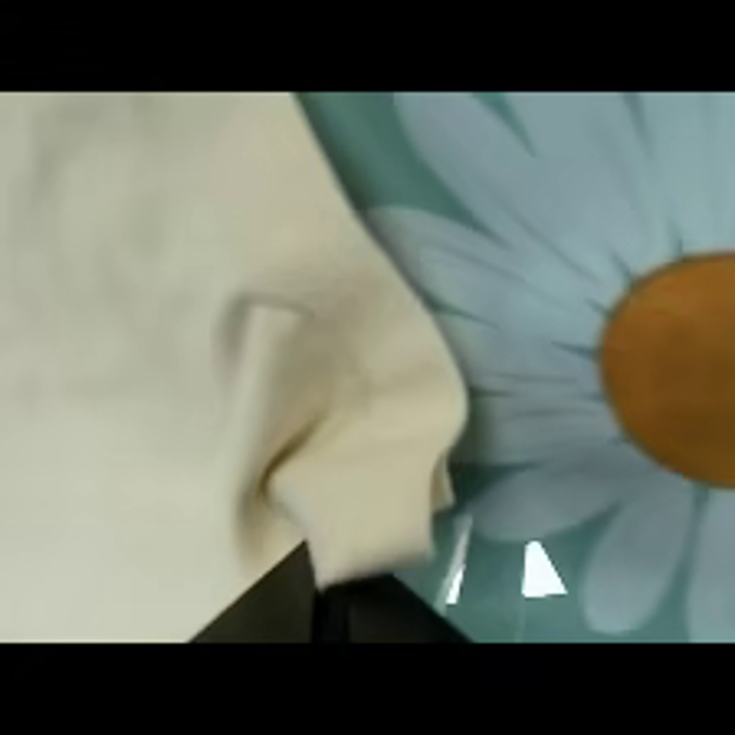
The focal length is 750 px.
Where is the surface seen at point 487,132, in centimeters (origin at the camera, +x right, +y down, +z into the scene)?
(2.4, -4.0, 10.8)

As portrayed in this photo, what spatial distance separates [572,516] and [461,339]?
39 millimetres

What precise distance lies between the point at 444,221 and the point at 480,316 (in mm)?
17

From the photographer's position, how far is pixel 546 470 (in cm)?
13.4

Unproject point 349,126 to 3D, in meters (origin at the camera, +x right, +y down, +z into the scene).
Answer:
(0.005, -0.045, 0.119)

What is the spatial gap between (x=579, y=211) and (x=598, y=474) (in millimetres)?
46

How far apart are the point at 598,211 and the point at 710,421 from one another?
36 millimetres

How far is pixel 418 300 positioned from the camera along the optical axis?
12.9 cm

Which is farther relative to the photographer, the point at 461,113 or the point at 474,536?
the point at 474,536

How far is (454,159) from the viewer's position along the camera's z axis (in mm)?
113

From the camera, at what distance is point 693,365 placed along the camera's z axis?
11.0 cm

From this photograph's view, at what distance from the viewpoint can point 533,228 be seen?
0.368 ft

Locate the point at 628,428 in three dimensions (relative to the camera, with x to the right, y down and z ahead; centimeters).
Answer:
(5.0, 0.3, 12.1)

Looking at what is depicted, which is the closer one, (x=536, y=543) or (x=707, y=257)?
(x=707, y=257)

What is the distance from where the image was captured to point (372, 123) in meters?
0.116

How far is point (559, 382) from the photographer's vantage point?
123mm

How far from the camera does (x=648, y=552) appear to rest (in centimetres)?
13.2

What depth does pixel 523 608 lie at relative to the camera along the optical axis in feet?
0.505

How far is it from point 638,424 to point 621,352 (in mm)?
13

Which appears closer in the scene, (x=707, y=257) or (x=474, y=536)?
(x=707, y=257)
